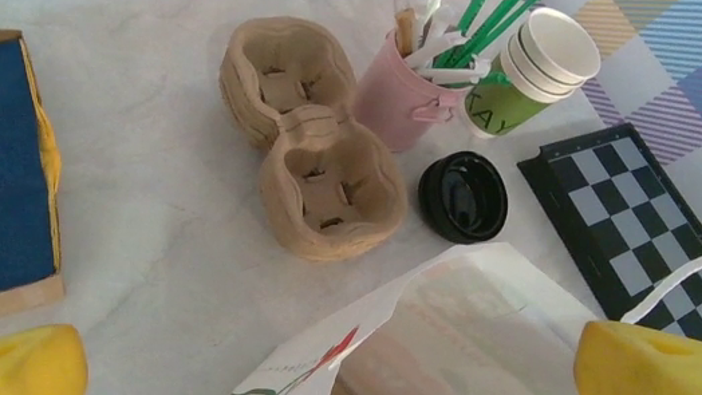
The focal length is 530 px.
Assuming the fingertips can cover 60 cm in a straight line, is the pink holder at (x=399, y=103) close enough for them to reach? (yes/no) Answer: Yes
Would the fingertips move past the white paper bag at (x=461, y=378) with the gripper advancing 30 cm? (yes/no) Answer: Yes
which way from the jaws is the white paper bag at (x=461, y=378) in the image, right or left? Answer: right
